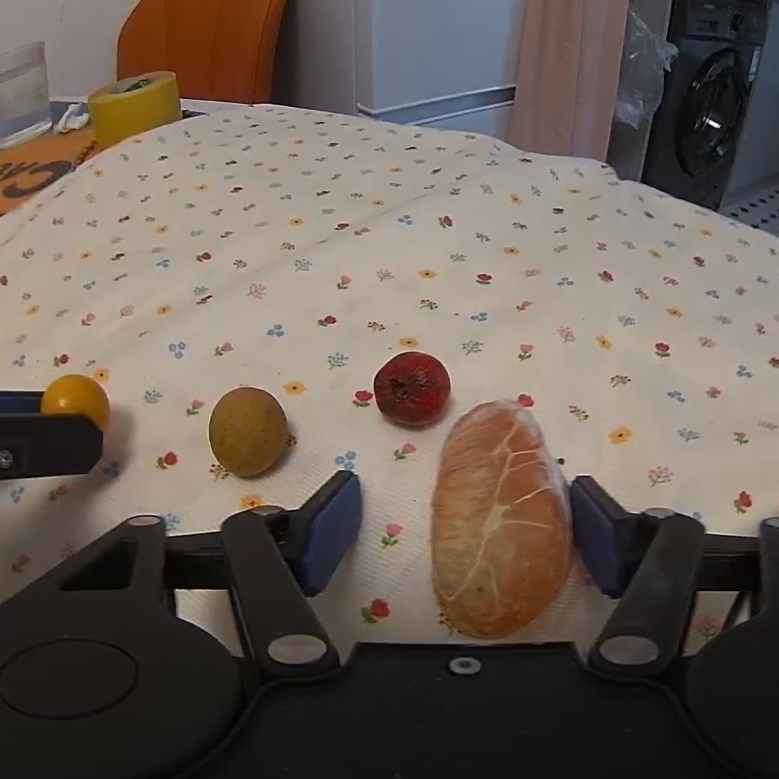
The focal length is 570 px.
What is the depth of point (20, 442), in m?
0.12
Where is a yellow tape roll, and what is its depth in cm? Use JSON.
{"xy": [130, 106], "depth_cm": 35.0}
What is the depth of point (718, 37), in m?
1.30
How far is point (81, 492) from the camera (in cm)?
15.4
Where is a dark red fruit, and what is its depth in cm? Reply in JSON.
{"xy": [412, 383], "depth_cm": 17.8}
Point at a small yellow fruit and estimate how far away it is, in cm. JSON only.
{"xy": [248, 427], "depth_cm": 15.8}
